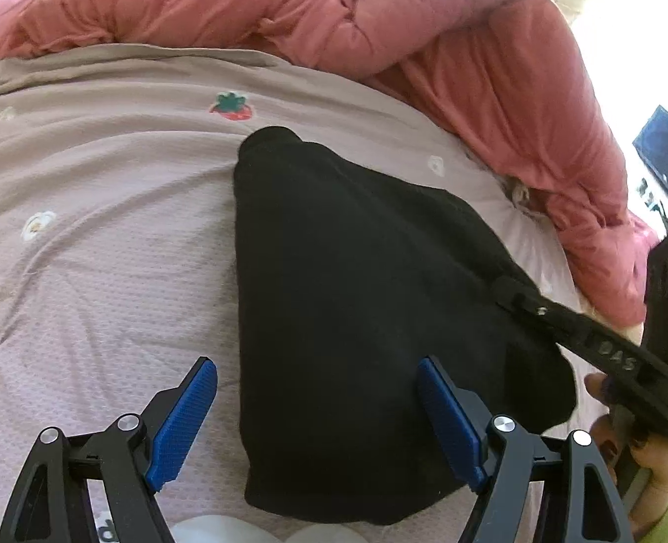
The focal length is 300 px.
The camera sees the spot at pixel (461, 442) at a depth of 7 cm.
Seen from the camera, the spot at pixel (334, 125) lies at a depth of 36 cm.
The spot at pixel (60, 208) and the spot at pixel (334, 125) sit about 32 cm from each other.
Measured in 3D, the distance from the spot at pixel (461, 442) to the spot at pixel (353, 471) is 5 cm.
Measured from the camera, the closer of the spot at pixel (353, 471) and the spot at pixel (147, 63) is the spot at pixel (353, 471).
